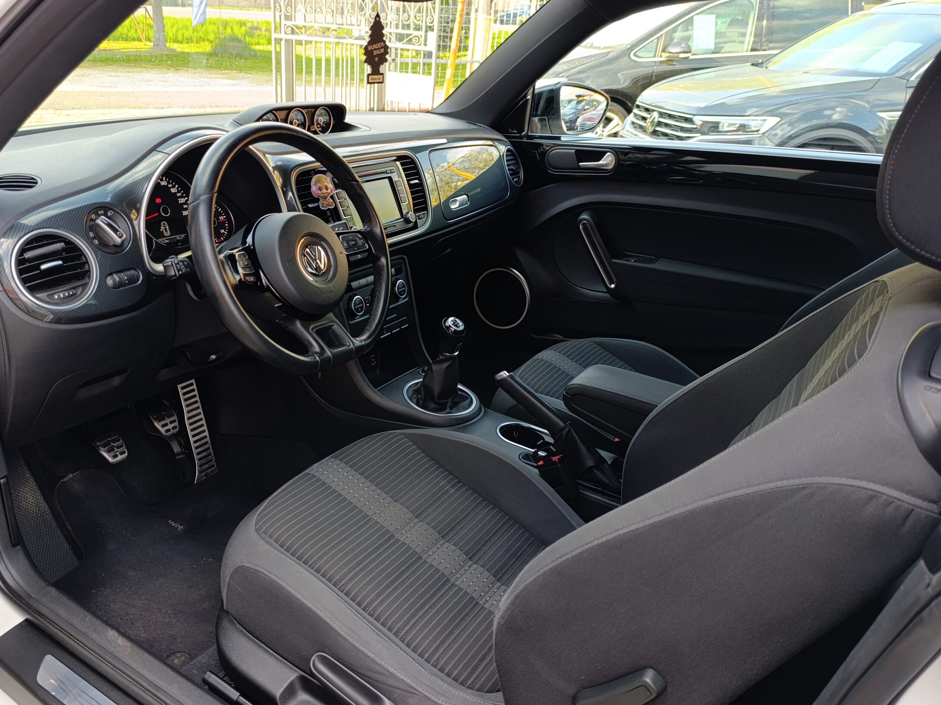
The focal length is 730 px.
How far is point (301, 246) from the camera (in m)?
1.030
